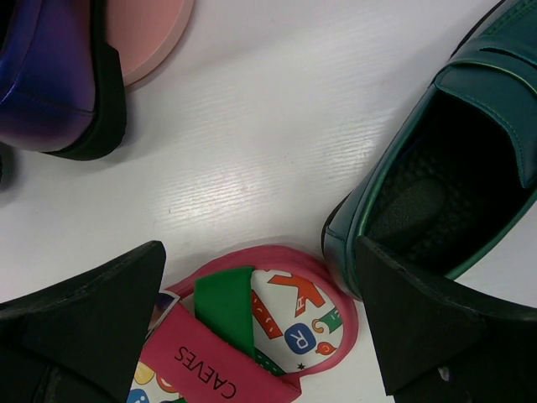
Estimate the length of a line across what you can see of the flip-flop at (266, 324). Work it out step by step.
Real span ≈ 14.1 cm
Edge pixels: (159, 324), (357, 324)
Span in the image = 357 - 159 = 198 px
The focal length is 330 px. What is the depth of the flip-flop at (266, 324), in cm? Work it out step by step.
Distance = focal length × real span / span in the image = 330 × 14.1 / 198 = 23.5 cm
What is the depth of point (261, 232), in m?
0.278
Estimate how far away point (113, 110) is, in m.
0.256
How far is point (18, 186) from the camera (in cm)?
31.5
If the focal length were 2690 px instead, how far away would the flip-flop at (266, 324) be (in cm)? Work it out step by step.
Distance = focal length × real span / span in the image = 2690 × 14.1 / 198 = 191.6 cm
